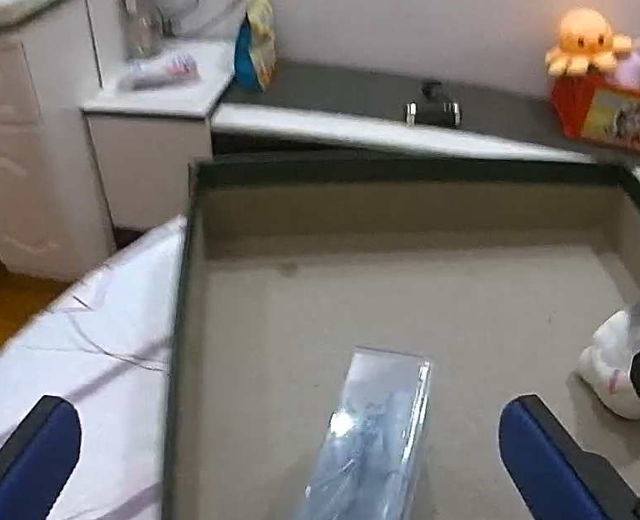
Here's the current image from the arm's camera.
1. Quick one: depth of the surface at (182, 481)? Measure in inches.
roughly 6 inches
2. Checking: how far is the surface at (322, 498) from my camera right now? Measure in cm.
roughly 14 centimeters
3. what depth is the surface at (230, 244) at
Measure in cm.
roughly 29 centimeters
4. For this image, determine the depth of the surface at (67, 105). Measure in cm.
roughly 96 centimeters
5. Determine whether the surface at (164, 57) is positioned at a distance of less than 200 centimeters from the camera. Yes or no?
yes
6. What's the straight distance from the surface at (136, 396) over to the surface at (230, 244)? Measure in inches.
roughly 4 inches
